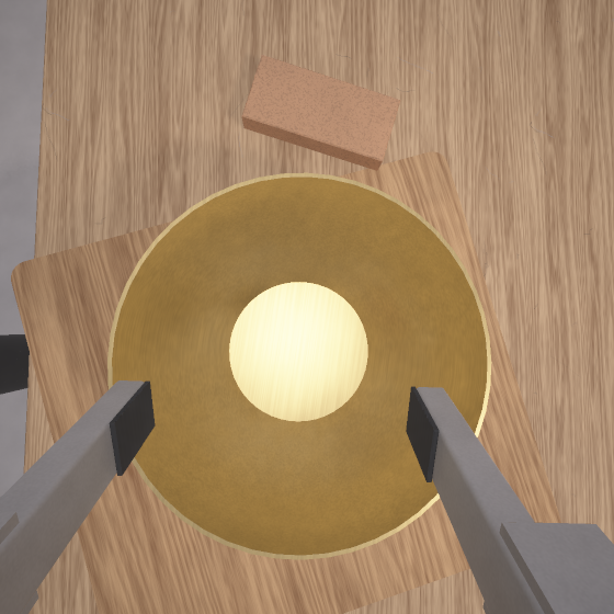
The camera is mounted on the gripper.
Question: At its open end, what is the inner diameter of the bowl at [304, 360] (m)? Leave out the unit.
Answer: 0.18

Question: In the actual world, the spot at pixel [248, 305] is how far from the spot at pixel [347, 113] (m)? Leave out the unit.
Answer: 0.15

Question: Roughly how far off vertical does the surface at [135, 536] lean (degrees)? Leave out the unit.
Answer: 90

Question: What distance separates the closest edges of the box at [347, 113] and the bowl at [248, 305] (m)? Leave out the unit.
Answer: 0.06

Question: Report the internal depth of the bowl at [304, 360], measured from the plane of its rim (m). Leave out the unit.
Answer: 0.08

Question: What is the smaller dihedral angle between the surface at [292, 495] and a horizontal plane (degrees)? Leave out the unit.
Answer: 60

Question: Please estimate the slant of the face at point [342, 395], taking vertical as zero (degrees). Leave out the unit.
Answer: 89

